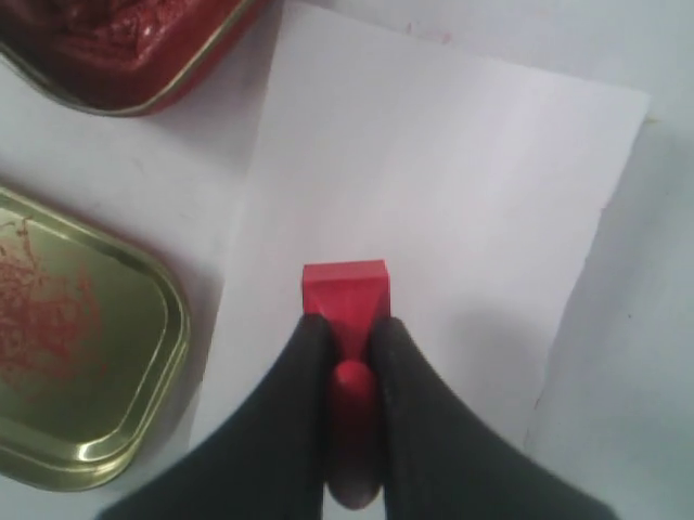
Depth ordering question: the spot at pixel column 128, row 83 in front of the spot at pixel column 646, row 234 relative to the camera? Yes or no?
Yes
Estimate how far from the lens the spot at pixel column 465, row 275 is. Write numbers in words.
Eighteen centimetres
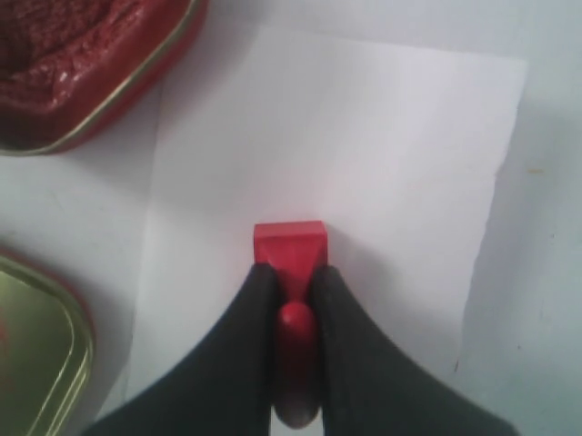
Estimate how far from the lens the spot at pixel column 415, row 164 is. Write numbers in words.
Fifteen centimetres
